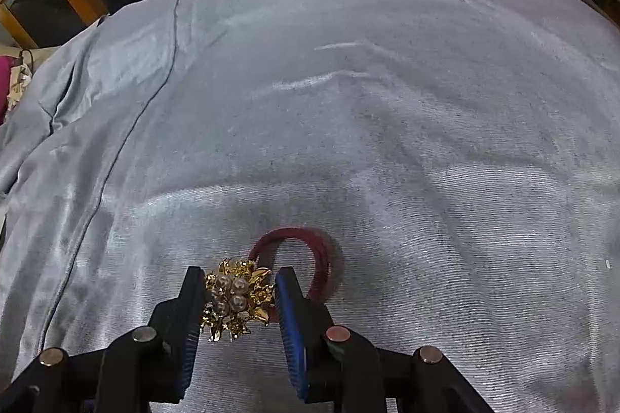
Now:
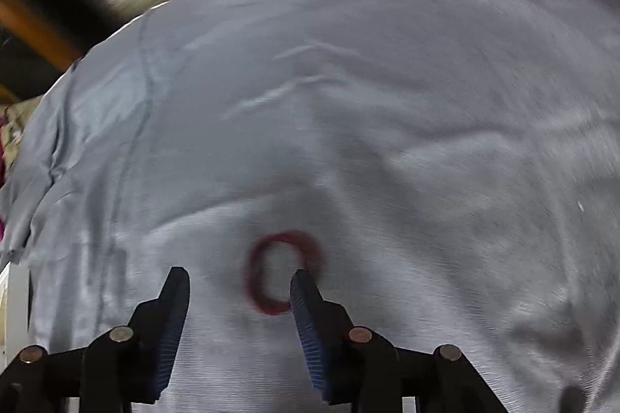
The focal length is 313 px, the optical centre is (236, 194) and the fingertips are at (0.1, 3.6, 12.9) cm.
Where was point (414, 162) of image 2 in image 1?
[457, 181]
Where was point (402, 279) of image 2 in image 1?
[427, 305]
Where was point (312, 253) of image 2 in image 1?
[329, 257]
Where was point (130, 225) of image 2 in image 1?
[123, 189]
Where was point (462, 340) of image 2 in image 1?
[485, 383]
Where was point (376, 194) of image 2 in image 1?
[410, 206]
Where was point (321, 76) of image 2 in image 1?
[368, 74]
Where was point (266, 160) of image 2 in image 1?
[291, 146]
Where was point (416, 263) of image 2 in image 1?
[444, 289]
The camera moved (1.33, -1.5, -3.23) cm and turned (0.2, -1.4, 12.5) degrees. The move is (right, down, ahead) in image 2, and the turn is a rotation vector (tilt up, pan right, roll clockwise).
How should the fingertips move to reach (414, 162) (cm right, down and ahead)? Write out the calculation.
Same point in image 1: (457, 181)
Lens distortion: too large to triangulate
Depth ≈ 18.4 cm
Right of the camera ≈ 11.9 cm
Down from the camera ≈ -2.2 cm
Offset = (right, down, depth) − fingertips = (11.9, -2.2, 18.4) − (0.1, 3.6, 12.9) = (11.8, -5.8, 5.5) cm
If I closed now, would that point be between the fingertips? no
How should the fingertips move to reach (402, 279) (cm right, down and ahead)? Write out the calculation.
Same point in image 1: (427, 305)
Lens distortion: too large to triangulate
Depth ≈ 15.8 cm
Right of the camera ≈ 9.6 cm
Down from the camera ≈ 4.9 cm
Offset = (right, down, depth) − fingertips = (9.6, 4.9, 15.8) − (0.1, 3.6, 12.9) = (9.5, 1.3, 2.9) cm
If I closed now, would that point be between the fingertips? no
